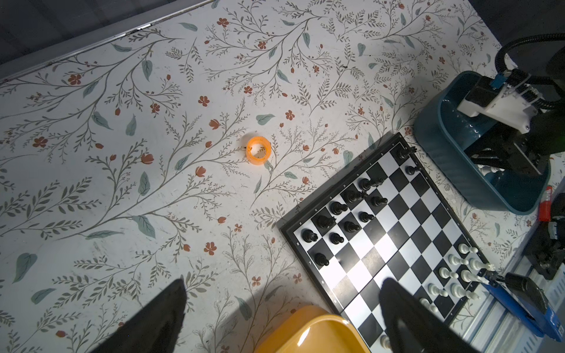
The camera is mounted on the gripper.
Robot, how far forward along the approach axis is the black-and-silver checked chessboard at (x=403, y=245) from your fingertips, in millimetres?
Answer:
183 mm.
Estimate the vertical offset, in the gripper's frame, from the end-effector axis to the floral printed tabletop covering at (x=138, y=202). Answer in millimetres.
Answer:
Down: 65 mm.
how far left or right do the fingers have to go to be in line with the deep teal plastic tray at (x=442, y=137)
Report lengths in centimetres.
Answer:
Right: 27.8 cm.
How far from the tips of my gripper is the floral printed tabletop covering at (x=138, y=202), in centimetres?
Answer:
26.7 cm.
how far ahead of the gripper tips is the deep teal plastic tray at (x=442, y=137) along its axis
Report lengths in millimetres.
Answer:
268 mm.
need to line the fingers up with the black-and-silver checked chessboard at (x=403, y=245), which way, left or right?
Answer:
Right.
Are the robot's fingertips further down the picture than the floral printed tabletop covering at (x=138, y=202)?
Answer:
Yes.
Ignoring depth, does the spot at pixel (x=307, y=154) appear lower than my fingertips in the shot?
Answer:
No.
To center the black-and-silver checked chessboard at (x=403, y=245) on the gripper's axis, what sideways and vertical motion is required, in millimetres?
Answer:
Right: 203 mm / down: 156 mm.
